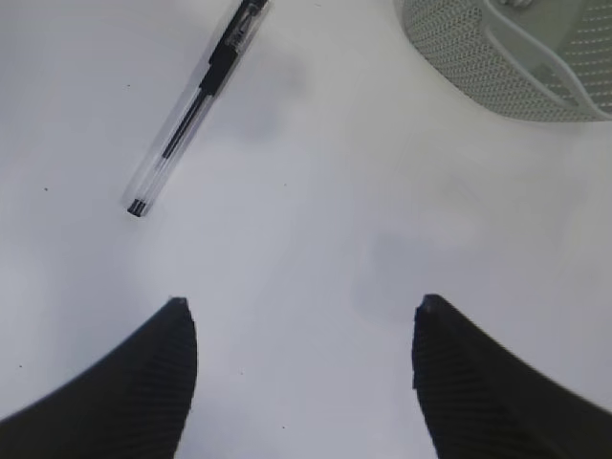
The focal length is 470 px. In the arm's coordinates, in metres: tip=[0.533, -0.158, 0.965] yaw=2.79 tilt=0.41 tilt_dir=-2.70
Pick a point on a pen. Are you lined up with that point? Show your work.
Pen: pixel (243, 26)
Going straight down, the gripper lands at: (214, 215)
Gap right in the picture: about 0.021 m
Gap up in the picture: about 0.112 m
Picture right, in the arm's axes = (cos(yaw), sin(yaw)) = (cos(2.79), sin(2.79)) = (-0.939, 0.344)
Picture up, in the arm's axes = (-sin(yaw), cos(yaw)) = (-0.344, -0.939)
Move = gap right * picture right + gap up * picture up = 0.021 * (-0.939, 0.344) + 0.112 * (-0.344, -0.939) = (-0.058, -0.098) m
Target = tip + move = (0.533, -0.158) + (-0.058, -0.098) = (0.475, -0.256) m
Distance to move = sqrt((-0.058)^2 + (-0.098)^2) = 0.114 m
Lined up (within 0.02 m)? 0.114 >= 0.02, so no
